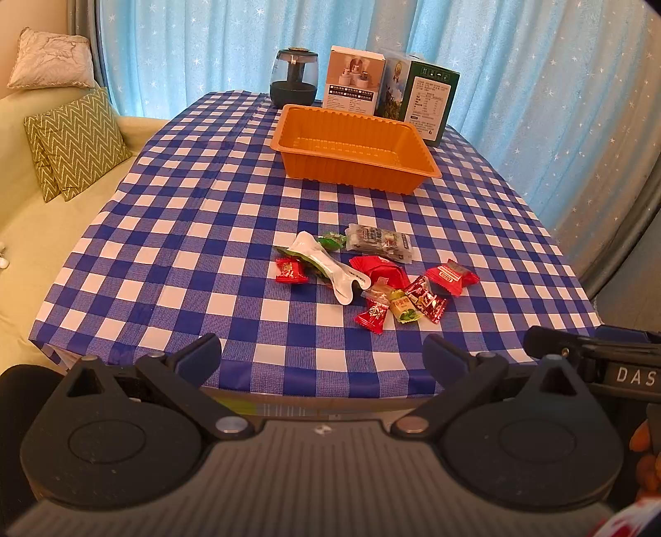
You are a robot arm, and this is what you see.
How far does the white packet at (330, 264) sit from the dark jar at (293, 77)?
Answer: 0.626 m
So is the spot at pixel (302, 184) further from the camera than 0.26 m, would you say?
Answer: yes
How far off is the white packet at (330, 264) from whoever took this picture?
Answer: 0.339 m
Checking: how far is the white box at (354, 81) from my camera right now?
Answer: 0.663 m
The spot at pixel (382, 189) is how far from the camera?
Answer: 0.506 m
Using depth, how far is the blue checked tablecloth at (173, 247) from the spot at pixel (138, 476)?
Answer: 0.352 m
